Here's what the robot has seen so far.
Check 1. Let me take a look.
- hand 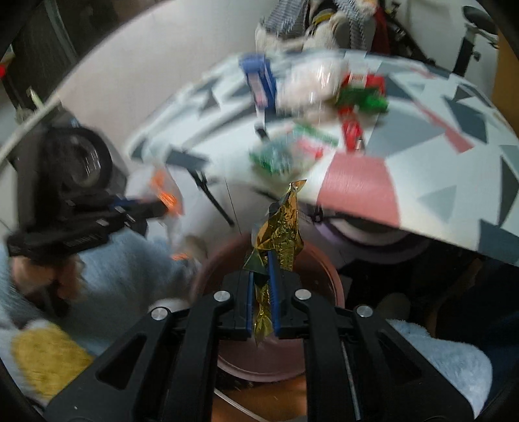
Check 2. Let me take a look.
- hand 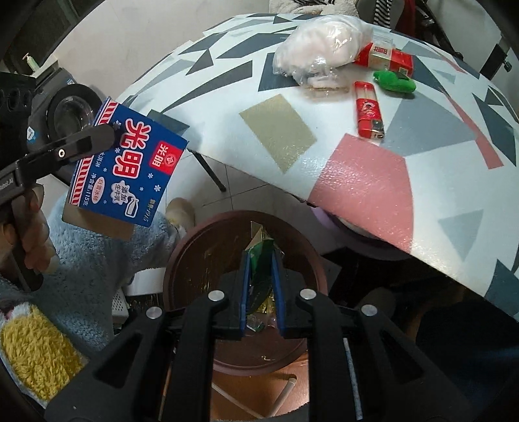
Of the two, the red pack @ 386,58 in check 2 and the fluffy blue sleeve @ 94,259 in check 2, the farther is the fluffy blue sleeve.
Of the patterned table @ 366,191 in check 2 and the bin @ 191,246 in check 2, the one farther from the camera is the bin.
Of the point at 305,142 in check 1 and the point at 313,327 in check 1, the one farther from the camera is the point at 305,142 in check 1.
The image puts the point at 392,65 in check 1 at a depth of 329 millimetres.
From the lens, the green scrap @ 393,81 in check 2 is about 143 millimetres away.
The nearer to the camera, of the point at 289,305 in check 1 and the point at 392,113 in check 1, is the point at 289,305 in check 1.
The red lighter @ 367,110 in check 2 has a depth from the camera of 141 millimetres.
